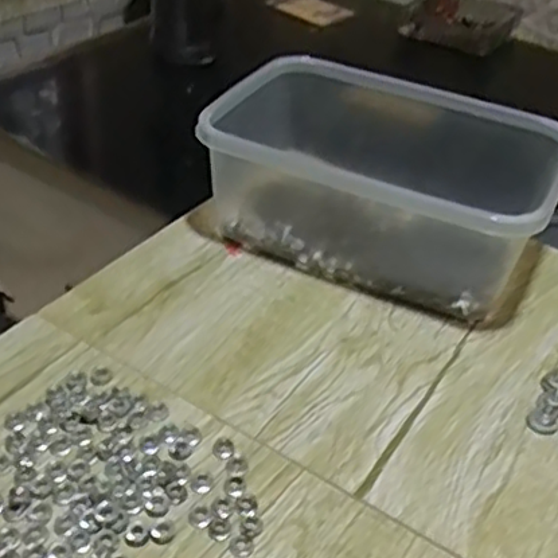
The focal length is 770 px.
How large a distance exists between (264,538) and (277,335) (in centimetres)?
15.1

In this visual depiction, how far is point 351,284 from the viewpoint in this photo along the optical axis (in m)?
0.55

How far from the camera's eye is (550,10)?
5.083 ft

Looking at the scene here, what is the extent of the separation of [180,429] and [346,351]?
123 millimetres

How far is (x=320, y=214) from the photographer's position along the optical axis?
0.59 m

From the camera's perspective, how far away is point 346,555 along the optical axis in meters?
0.38

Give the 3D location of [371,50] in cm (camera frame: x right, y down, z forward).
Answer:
(14.0, -34.4, 119.8)

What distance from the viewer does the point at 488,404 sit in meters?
0.47

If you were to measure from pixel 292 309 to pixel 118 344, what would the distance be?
0.12 metres

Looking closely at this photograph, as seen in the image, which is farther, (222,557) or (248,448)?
(248,448)

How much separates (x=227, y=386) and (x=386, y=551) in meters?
0.14

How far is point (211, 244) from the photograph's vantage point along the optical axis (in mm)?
574

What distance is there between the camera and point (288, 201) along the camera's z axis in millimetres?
599

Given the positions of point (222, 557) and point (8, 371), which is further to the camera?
point (8, 371)

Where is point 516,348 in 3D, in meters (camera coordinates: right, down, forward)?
(0.156, 0.046, 0.507)

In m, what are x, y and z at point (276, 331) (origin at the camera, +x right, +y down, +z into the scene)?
(-0.002, 0.035, 0.502)

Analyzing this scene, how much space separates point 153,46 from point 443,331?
27.27 inches

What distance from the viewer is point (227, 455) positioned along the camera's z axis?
418 mm

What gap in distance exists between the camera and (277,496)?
0.40 meters

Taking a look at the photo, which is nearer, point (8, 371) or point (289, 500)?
point (289, 500)

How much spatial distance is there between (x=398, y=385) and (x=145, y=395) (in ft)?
0.50
